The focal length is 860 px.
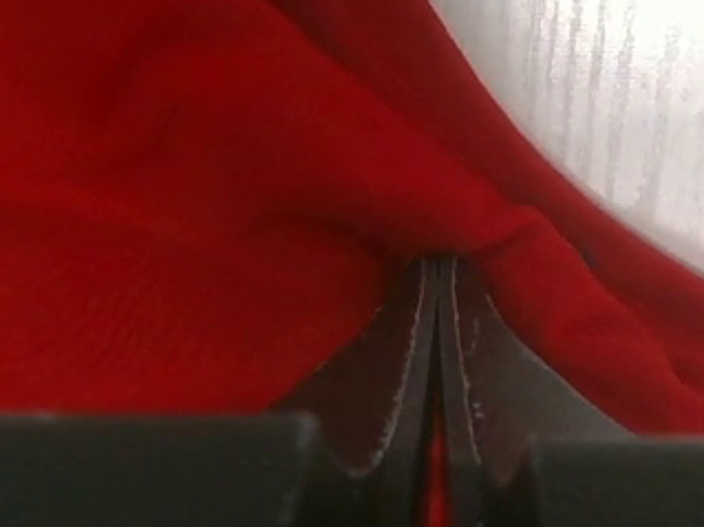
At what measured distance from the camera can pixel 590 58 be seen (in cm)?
14.6

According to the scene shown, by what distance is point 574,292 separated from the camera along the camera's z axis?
0.146 m

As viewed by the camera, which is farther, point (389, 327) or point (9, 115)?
point (9, 115)

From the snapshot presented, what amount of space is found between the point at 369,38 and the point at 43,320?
0.073 meters

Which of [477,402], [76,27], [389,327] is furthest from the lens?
[76,27]

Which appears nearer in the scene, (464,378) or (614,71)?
(464,378)

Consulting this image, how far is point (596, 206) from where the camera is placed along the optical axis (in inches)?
5.97

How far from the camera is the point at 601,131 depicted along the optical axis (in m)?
0.152

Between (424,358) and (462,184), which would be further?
(462,184)

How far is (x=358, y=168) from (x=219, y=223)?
0.083 ft

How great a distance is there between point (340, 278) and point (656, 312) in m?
0.060

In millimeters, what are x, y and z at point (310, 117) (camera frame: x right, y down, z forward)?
(-6, -23, 134)

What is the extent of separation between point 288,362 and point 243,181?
0.112ft

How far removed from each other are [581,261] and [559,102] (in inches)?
1.13

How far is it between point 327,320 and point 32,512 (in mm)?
117

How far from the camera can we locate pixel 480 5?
0.470 ft

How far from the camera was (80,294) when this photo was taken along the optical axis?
0.490 feet

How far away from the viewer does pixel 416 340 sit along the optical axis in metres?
0.103

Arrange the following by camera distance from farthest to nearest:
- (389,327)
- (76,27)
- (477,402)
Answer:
(76,27) > (389,327) > (477,402)

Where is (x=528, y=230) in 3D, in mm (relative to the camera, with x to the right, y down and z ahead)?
(30, -6, 142)

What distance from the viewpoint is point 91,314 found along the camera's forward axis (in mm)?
151

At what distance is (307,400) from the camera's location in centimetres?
8.7

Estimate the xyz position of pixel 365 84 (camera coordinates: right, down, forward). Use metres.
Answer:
(0.002, -0.029, 0.139)
